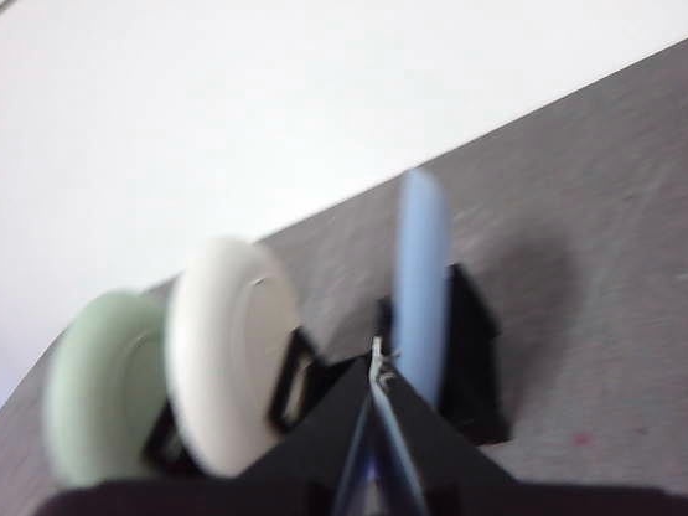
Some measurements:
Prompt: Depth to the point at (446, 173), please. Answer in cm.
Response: 74.5 cm.

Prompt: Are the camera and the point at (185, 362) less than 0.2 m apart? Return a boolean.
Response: False

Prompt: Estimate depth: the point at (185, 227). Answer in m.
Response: 0.949 m.

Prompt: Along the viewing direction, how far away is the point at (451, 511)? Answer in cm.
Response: 6.2 cm.

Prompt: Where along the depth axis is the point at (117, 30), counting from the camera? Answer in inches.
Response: 30.3 in.

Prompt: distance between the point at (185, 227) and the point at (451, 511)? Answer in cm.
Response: 93.2 cm.

